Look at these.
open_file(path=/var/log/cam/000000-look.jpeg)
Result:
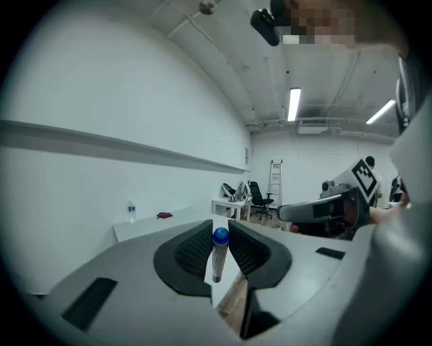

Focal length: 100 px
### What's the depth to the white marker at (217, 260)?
Approximately 0.3 feet

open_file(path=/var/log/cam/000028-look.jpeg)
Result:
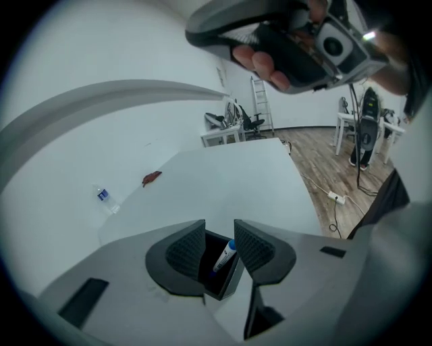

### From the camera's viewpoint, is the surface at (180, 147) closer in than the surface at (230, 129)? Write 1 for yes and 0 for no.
1

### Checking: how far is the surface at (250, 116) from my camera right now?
Approximately 10.3 feet

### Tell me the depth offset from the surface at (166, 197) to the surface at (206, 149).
Approximately 1.2 feet

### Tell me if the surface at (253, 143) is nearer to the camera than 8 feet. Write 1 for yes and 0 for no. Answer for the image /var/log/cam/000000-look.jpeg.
0

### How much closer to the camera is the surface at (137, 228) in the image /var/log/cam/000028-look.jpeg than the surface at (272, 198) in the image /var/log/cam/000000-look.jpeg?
10.2 feet

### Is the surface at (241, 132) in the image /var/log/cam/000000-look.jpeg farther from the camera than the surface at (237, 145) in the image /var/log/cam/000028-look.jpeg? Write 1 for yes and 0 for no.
1

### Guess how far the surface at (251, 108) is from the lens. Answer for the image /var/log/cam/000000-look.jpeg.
Approximately 7.5 feet

